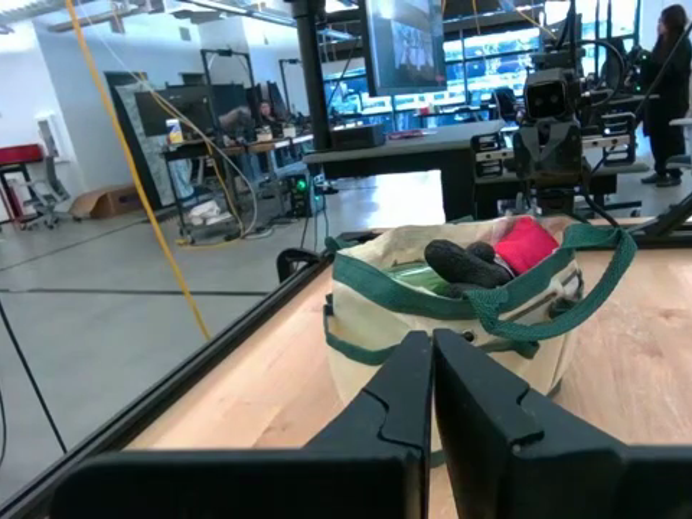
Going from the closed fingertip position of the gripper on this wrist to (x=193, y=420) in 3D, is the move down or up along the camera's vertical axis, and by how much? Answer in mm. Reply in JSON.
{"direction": "down", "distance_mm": 126}

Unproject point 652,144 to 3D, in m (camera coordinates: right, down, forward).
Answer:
(2.187, -0.820, 3.160)

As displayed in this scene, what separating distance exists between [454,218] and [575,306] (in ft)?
2.809

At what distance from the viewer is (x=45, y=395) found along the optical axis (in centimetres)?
233.3

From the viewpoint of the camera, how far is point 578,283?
1.058 ft

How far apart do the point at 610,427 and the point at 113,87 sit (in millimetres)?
6020

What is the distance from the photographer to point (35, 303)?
375.0 cm

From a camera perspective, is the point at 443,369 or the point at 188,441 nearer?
the point at 443,369

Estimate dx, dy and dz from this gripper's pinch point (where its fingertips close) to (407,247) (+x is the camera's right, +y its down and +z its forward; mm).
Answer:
(31, -30, 266)

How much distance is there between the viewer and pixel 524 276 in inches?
10.76

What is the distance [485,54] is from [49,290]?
13.563 ft

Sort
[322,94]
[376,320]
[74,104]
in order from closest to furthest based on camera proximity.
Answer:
[376,320] → [322,94] → [74,104]

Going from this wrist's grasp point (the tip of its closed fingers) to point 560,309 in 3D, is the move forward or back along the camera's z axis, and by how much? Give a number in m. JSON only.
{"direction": "forward", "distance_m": 0.196}

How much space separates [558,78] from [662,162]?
11.019 ft

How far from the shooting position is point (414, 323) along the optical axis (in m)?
0.267

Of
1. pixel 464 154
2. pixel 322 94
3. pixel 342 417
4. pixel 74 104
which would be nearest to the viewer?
pixel 342 417

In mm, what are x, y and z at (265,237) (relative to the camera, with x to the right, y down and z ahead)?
(-785, -222, 4730)

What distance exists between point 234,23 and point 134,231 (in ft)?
8.852

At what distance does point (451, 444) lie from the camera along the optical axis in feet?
0.288

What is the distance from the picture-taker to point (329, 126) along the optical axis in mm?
1213

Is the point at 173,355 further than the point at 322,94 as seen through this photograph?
Yes

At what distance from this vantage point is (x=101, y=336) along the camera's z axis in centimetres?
293.0

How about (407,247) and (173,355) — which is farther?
(173,355)

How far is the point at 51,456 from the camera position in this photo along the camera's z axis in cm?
188.0

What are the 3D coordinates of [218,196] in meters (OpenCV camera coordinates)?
(-1.382, -0.685, 5.230)

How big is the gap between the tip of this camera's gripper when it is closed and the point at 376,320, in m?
0.172

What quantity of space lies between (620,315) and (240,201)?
4967mm
